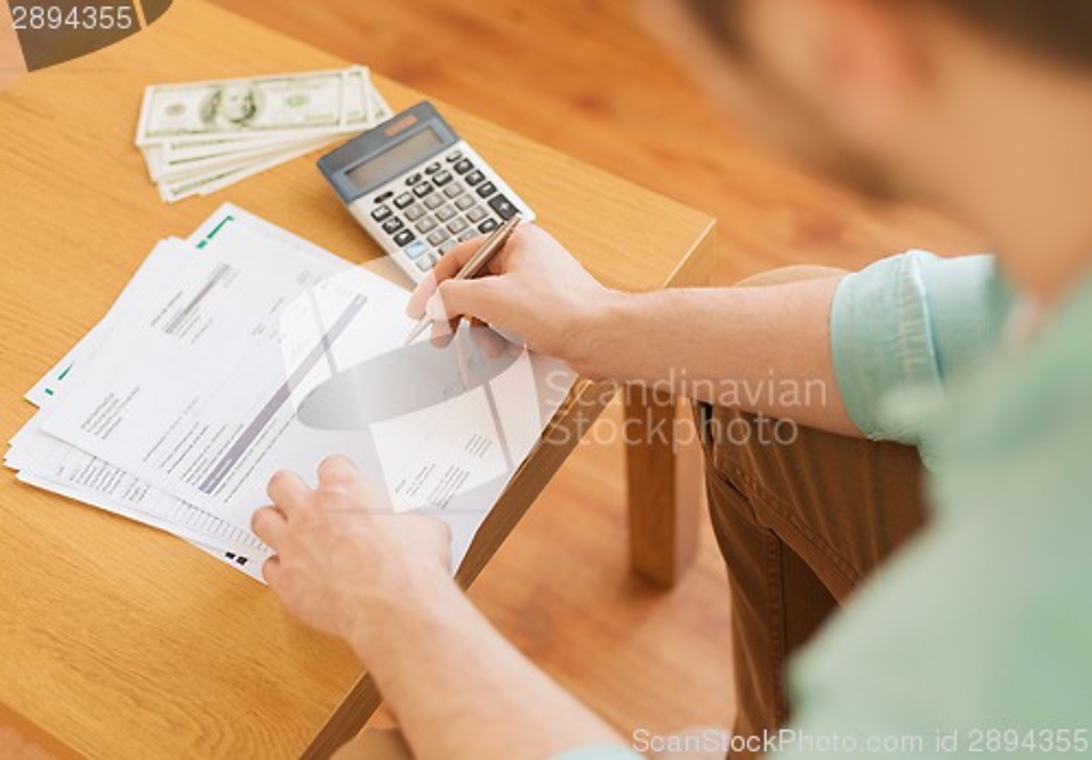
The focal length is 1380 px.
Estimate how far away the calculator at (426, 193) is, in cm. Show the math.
Endpoints: (317, 163), (534, 216)
Actual size ≈ 16.6 cm
Size in pixels = √((534 - 317)² + (216 - 163)²) = 223 px
Depth = focal length · actual size / size in pixels = 1380 · 16.6 / 223 = 102.7 cm
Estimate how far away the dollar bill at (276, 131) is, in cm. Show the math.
Endpoints: (138, 149), (379, 93)
Actual size ≈ 19.4 cm
Size in pixels = √((379 - 138)² + (149 - 93)²) = 247 px
Depth = focal length · actual size / size in pixels = 1380 · 19.4 / 247 = 108.4 cm
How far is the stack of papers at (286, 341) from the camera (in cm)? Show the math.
Endpoints: (92, 330), (487, 517)
Actual size ≈ 29.8 cm
Size in pixels = √((487 - 92)² + (517 - 330)²) = 437 px
Depth = focal length · actual size / size in pixels = 1380 · 29.8 / 437 = 94.1 cm
